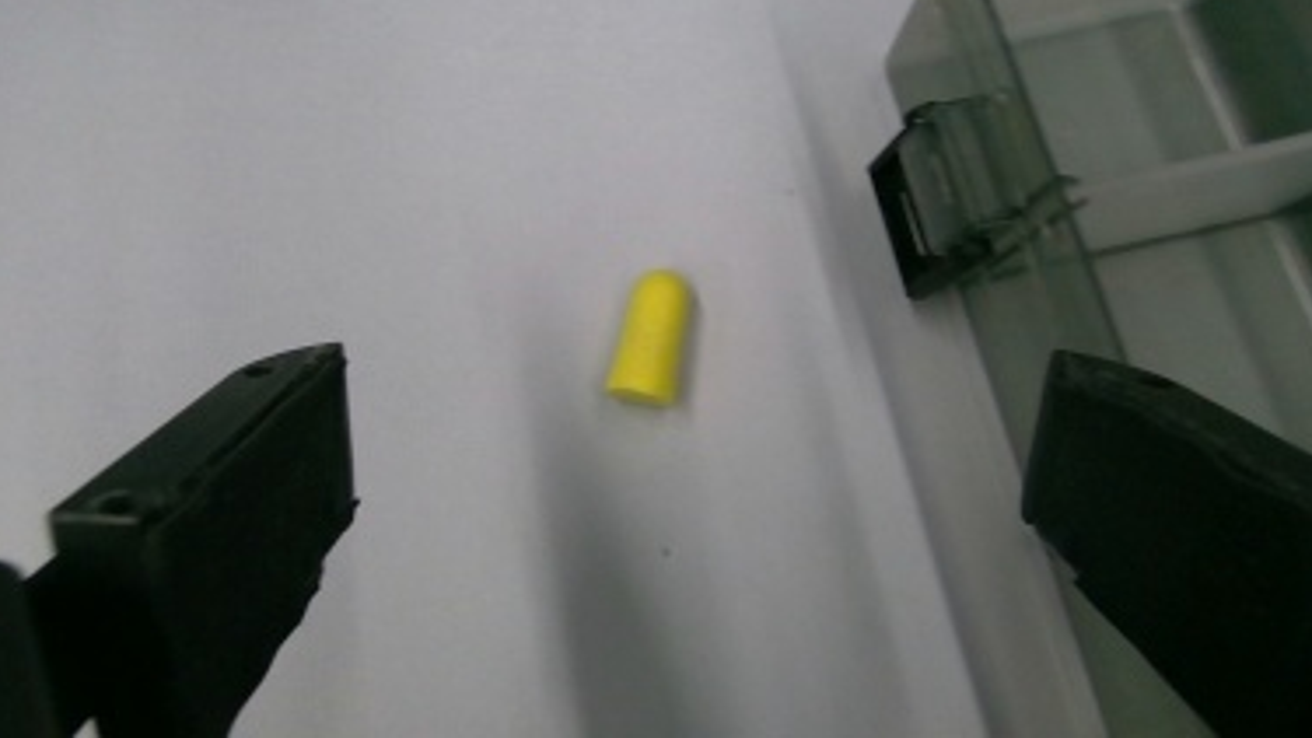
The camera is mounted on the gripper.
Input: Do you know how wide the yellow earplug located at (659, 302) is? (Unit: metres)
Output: I'd say 0.011 metres.
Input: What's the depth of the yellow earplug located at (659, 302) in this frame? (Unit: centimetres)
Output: Its depth is about 13.7 centimetres.
